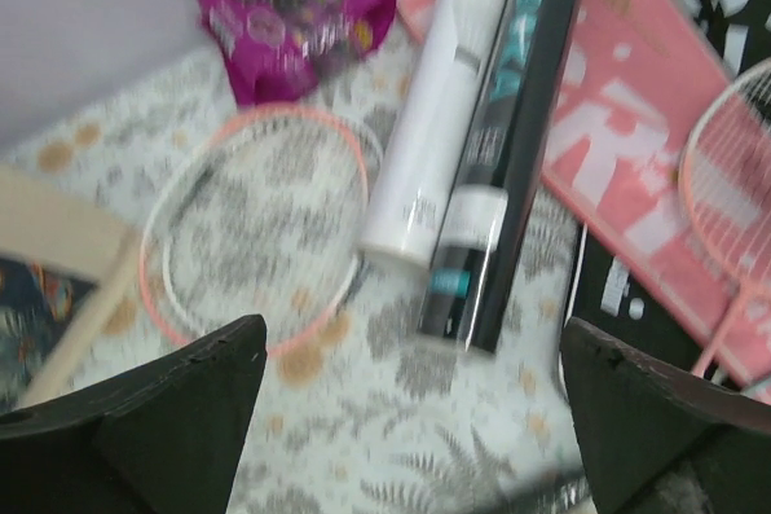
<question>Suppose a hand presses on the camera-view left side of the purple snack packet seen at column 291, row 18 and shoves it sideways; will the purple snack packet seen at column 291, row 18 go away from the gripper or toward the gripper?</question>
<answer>toward the gripper</answer>
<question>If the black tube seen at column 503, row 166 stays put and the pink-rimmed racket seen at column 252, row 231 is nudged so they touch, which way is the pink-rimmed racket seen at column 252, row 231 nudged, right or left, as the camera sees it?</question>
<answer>right</answer>
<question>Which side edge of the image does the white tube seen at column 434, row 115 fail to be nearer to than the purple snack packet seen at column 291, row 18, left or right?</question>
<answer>left</answer>
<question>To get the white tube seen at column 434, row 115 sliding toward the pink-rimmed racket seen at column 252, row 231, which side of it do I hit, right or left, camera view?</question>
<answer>right</answer>
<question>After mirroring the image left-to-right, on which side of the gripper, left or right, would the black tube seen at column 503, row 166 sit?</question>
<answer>left</answer>
